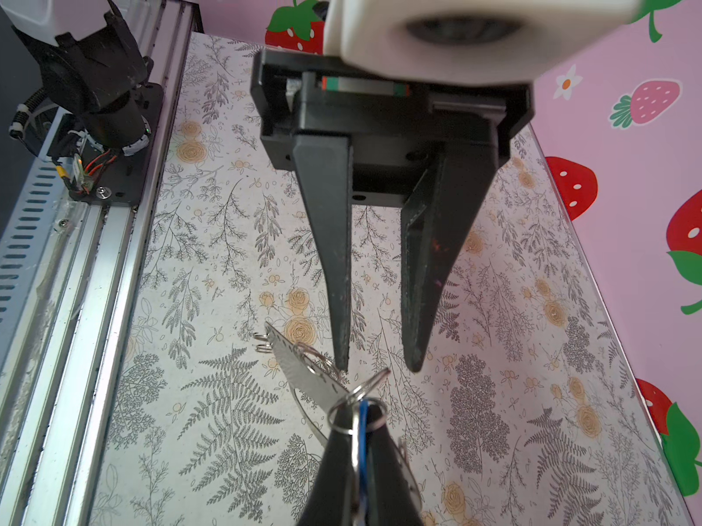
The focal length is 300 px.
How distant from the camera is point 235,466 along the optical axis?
306mm

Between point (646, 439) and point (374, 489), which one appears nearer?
point (374, 489)

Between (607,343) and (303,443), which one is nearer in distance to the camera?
(303,443)

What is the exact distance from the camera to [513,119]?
10.7 cm

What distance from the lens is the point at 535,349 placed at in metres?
0.443

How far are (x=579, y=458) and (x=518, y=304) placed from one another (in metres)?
0.204

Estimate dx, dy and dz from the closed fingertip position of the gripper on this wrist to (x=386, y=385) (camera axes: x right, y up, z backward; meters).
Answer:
(0.043, -0.094, -0.276)

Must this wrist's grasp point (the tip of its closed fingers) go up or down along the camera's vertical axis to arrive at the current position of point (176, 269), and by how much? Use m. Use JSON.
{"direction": "up", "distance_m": 0.041}

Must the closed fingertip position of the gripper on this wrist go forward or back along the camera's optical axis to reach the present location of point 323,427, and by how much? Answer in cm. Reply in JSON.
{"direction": "forward", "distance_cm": 24.2}

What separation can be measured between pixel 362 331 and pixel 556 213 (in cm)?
46.9

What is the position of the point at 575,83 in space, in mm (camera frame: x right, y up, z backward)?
(469, 351, -593)

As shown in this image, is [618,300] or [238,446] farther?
[618,300]

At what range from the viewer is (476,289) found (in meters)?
0.458

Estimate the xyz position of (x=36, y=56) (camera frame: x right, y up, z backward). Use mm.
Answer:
(-291, 179, -277)

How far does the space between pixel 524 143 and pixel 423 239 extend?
0.686 m

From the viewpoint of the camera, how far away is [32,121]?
383 mm

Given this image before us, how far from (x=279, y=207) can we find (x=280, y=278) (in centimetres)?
10.3

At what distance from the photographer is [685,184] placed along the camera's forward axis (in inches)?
17.04

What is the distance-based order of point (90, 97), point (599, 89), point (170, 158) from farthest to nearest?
point (599, 89) > point (170, 158) > point (90, 97)

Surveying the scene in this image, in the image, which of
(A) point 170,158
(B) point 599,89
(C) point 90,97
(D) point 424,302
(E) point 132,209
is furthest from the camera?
(B) point 599,89

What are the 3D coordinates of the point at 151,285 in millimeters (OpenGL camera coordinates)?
(-234, -25, -353)

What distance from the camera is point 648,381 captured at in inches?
18.56

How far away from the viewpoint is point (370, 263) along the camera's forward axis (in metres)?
0.431

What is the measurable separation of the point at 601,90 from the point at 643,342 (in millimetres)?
440

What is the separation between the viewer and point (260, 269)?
390 millimetres

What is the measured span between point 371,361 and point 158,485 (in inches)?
9.48

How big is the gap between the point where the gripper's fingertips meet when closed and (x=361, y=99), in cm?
10.0
